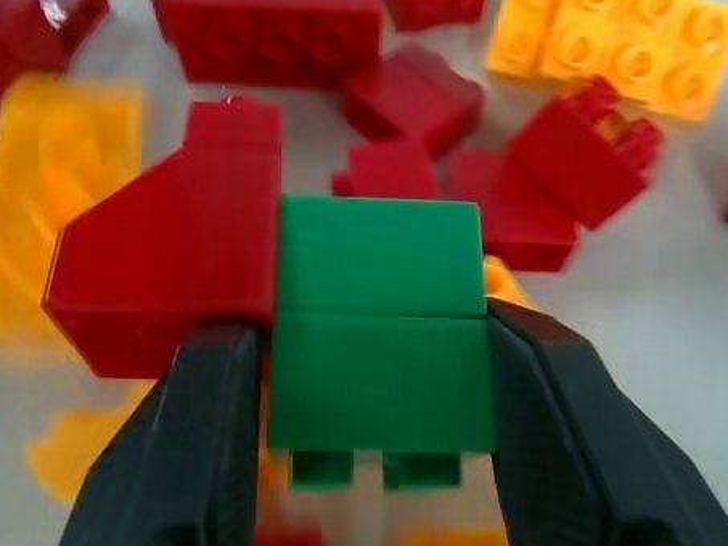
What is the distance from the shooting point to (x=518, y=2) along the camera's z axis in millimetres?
191

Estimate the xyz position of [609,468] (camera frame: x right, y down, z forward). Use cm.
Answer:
(2.4, 1.9, 6.2)

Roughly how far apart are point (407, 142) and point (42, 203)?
0.088 meters

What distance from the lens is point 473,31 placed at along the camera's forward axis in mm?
215

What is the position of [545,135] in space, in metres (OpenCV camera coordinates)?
(0.046, -0.035, 0.162)

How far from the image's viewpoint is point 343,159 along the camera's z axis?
18.5cm

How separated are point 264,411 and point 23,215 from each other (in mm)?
72

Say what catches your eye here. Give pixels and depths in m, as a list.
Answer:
- green block [381,342]: 0.093 m
- red brick [163,268]: 0.090 m

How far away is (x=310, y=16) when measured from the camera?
0.175 m

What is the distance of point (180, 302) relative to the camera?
8.8 centimetres

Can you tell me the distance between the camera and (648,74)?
18.1cm

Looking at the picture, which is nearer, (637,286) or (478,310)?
(478,310)

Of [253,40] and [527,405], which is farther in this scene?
[253,40]

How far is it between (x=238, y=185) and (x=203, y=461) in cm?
4.9

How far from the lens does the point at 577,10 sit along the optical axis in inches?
7.15

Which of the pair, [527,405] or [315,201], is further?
[315,201]

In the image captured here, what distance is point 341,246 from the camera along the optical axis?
9.9cm

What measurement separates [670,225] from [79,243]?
0.500ft
